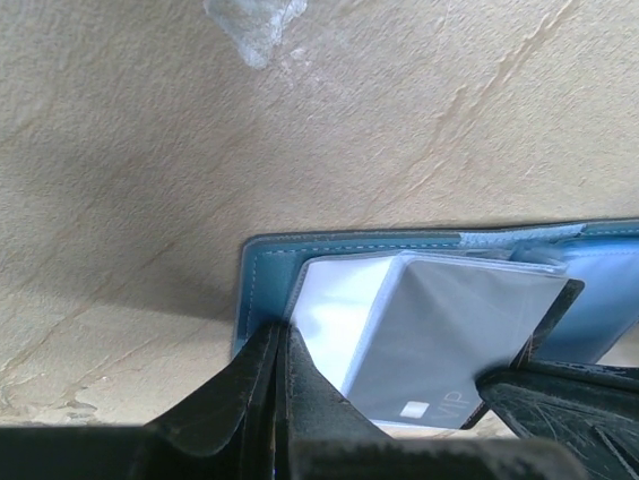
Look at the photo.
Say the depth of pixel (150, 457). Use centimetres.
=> 3.3 cm
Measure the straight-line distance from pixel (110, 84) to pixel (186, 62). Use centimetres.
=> 1.3 cm
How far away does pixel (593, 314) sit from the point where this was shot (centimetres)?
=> 17.4 cm
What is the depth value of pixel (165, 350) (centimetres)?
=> 14.6 cm
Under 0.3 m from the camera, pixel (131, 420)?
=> yes
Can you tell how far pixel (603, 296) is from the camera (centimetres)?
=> 16.7 cm
